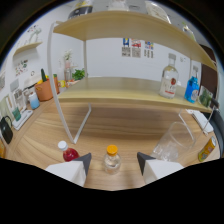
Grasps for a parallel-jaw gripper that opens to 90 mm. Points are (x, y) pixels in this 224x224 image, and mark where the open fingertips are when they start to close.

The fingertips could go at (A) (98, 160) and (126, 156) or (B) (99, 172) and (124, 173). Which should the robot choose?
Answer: A

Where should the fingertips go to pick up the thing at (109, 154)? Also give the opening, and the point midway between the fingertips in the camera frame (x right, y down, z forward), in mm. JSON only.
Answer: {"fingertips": [[101, 158], [123, 158]], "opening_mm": 41, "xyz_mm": [0, 86, 146]}

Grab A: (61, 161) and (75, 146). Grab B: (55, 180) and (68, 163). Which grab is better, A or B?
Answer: A

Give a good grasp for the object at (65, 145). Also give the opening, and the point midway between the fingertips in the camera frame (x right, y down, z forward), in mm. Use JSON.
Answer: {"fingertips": [[60, 151], [76, 154]], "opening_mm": 38, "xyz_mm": [-91, 84, 150]}

